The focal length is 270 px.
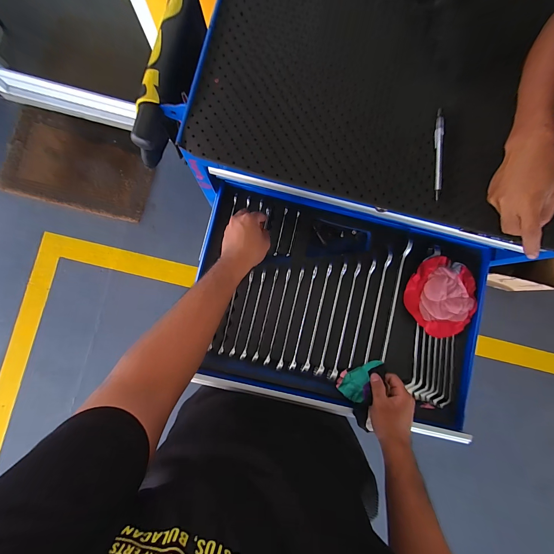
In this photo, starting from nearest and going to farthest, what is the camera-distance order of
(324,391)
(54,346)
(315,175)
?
(315,175)
(324,391)
(54,346)

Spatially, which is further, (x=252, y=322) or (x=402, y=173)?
(x=252, y=322)

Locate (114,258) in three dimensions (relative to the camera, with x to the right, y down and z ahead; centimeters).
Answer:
(-80.4, -9.0, 134.7)

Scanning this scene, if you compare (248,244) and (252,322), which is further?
(252,322)

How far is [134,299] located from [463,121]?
1.43 metres

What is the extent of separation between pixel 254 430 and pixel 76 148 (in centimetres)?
167.5

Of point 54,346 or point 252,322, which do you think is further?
point 54,346

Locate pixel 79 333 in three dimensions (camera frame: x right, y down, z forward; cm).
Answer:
(-95.5, 27.1, 131.9)

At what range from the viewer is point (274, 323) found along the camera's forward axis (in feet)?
1.84

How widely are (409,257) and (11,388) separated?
5.754ft

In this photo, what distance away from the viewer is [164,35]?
46.8cm

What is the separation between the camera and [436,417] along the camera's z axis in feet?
1.90

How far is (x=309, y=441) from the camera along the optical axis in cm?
41.0

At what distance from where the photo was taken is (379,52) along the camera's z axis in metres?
0.45

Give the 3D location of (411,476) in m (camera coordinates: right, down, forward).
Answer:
(0.210, 0.312, 0.427)

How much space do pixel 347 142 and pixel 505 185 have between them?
0.24 metres

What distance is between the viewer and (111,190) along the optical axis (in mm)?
1383

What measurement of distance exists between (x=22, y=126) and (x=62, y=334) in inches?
43.69

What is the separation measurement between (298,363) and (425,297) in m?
0.30

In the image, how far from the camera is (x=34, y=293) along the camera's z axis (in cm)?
132.4

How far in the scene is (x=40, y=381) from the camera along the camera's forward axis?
1.30 meters

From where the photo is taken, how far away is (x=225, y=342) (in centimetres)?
55.4

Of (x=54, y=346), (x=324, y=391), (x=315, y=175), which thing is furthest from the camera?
(x=54, y=346)
